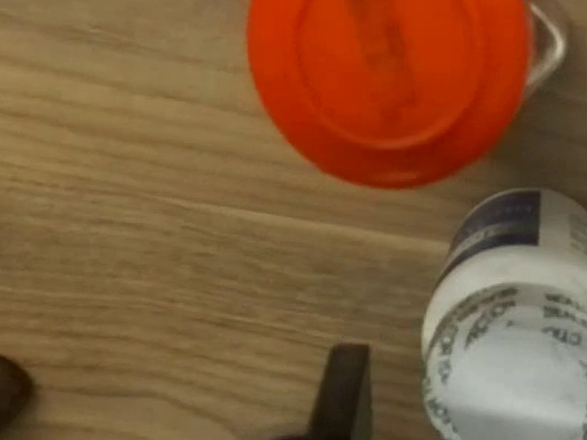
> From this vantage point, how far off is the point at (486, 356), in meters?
Approximately 0.155 meters.
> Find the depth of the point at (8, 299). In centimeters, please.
I'd say 29.2 centimeters.
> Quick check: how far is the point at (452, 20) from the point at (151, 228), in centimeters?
About 16.8 centimeters apart.
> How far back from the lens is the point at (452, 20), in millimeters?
Roughly 117 millimeters.
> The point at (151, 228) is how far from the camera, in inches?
I'd say 10.5 inches.
